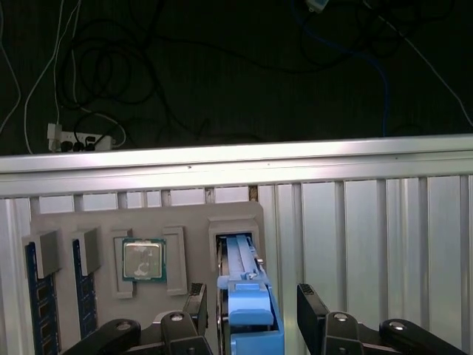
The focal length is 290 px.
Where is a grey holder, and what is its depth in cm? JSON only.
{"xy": [89, 253], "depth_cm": 24.1}
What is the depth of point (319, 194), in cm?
27.0
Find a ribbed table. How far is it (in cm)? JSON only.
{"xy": [369, 245], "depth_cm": 27.4}
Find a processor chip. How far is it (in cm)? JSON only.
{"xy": [142, 259], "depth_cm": 24.7}
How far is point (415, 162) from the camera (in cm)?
27.1
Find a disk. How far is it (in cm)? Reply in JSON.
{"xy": [247, 270], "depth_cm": 15.4}
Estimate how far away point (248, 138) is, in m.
1.09
